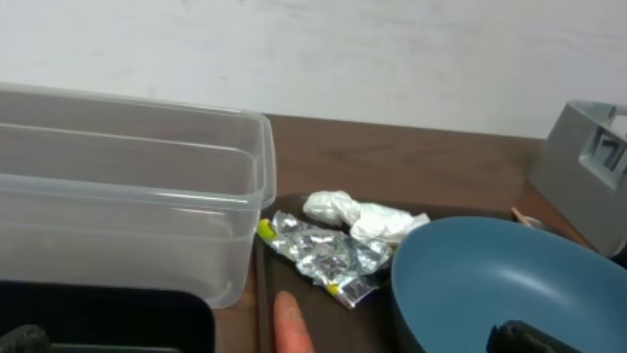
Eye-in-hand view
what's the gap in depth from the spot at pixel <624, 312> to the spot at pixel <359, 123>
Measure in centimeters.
29.8 cm.
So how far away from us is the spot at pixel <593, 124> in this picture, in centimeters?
50.0 cm.
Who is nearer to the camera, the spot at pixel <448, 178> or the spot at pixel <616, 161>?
The spot at pixel <616, 161>.
